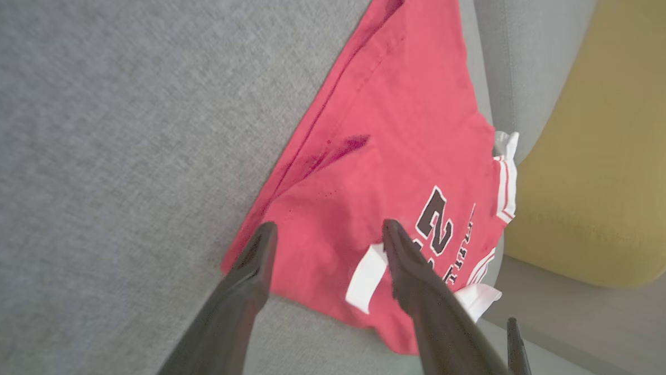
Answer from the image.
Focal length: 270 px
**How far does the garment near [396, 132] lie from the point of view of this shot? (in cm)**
18.7 cm

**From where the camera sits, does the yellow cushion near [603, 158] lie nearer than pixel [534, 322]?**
yes

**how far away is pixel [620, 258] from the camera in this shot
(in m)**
0.583 m

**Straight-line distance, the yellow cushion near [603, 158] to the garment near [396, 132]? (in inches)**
30.2 in

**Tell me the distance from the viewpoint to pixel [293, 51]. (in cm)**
12.8 cm

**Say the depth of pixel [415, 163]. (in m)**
0.213 m

